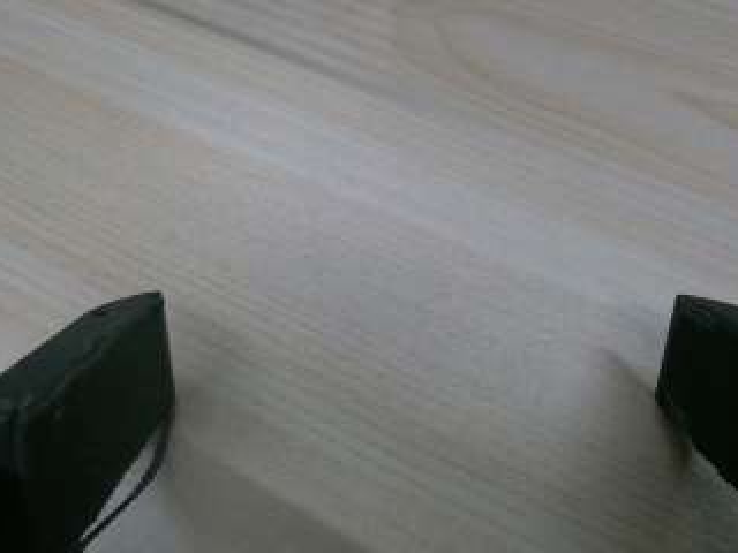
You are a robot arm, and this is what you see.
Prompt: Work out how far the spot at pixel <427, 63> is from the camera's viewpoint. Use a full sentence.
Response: From the lens, the spot at pixel <427, 63> is about 5.5 in away.

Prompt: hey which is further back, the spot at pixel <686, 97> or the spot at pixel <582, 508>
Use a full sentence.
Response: Between the spot at pixel <686, 97> and the spot at pixel <582, 508>, the more distant from the lens is the spot at pixel <686, 97>.

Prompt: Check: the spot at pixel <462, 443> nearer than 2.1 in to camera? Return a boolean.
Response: False

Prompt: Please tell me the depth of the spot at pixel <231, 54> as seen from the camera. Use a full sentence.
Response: The distance between the camera and the spot at pixel <231, 54> comes out to 5.6 in.

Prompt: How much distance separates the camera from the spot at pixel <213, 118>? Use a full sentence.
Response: The distance from the camera to the spot at pixel <213, 118> is 5.1 in.

